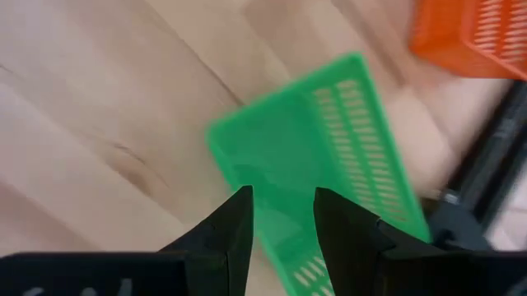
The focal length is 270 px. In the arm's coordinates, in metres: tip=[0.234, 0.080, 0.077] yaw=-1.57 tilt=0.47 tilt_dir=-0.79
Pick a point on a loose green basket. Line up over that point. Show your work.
Loose green basket: at (321, 156)
Spot straight below the gripper: (234, 171)
Offset right in the image ≈ 0.075 m
Offset up in the image ≈ 0.009 m
Image right, in the arm's axes = (cos(yaw), sin(yaw)) = (cos(-1.57), sin(-1.57)) = (0.001, -1.000)
Image up, in the arm's axes = (-sin(yaw), cos(yaw)) = (1.000, 0.001)
Move = offset right * image right + offset up * image up = 0.075 * (0.001, -1.000) + 0.009 * (1.000, 0.001) = (0.009, -0.075) m
Goal = tip + move = (0.234, 0.080) + (0.009, -0.075) = (0.243, 0.005) m
Distance to move = sqrt(0.009^2 + (-0.075)^2) = 0.076 m
Lined up before moving (within 0.02 m)? 0.076 >= 0.02, so no
